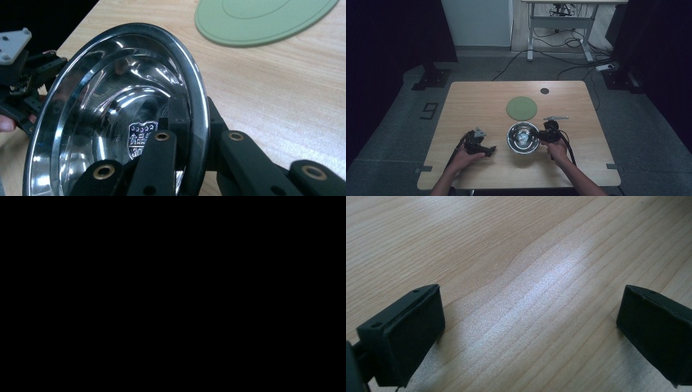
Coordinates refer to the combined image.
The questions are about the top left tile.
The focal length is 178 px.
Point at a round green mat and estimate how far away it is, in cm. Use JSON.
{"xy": [261, 21], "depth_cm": 19.6}
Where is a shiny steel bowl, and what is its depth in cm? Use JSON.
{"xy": [123, 101], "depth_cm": 17.4}
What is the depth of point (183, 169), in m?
0.075
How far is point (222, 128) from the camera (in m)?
0.080
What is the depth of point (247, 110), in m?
0.160
